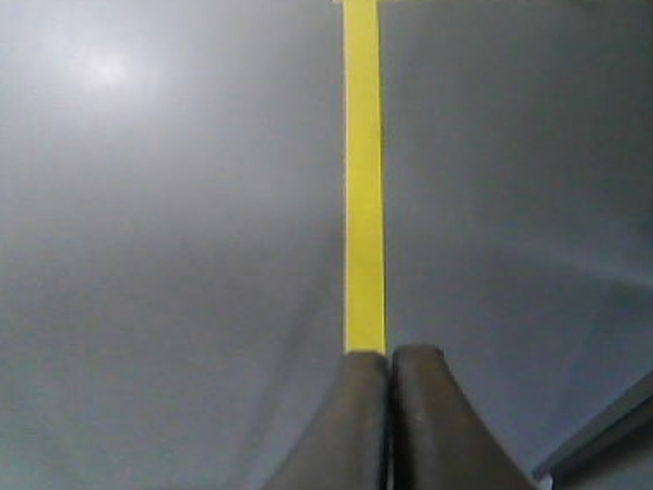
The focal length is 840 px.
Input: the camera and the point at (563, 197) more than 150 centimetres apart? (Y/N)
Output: N
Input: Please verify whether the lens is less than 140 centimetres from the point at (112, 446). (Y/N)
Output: Y
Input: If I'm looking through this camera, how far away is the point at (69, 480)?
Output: 106.9 centimetres
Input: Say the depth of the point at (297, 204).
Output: 116.9 centimetres
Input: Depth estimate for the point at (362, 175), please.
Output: 117.9 centimetres
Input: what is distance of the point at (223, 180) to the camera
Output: 119.3 centimetres
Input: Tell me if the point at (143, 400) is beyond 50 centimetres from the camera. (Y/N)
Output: Y
